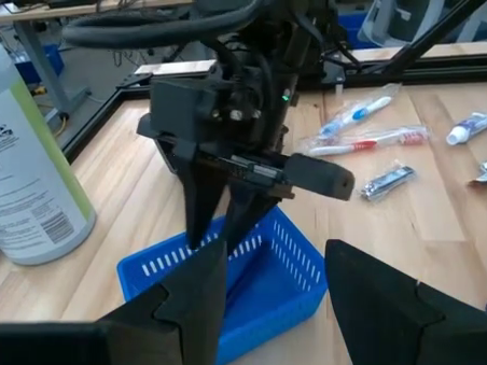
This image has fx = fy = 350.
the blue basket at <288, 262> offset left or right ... Right: 1.1 in.
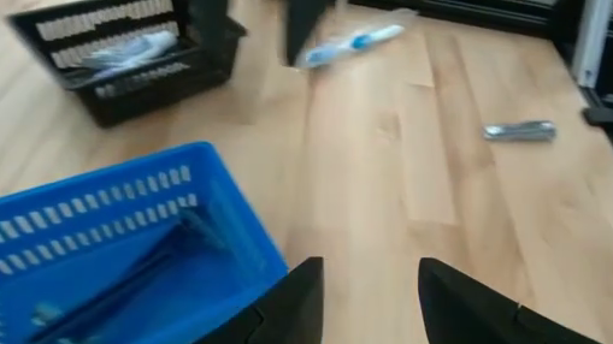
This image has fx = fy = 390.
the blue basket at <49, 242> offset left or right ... Left: 7.3 in.
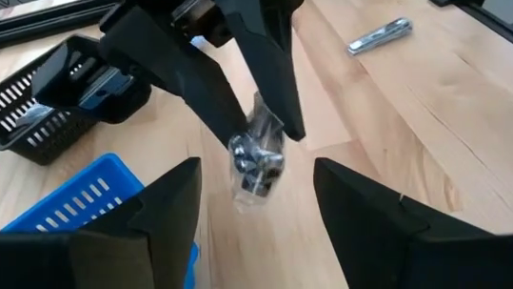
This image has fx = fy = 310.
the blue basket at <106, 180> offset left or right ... Left: 4.2 in.
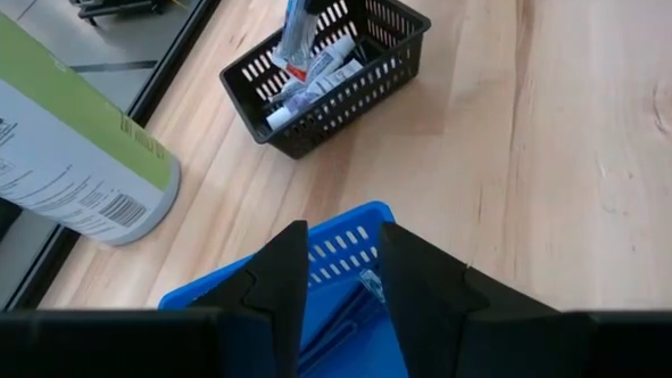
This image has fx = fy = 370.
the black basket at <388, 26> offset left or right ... Right: 2.2 in.
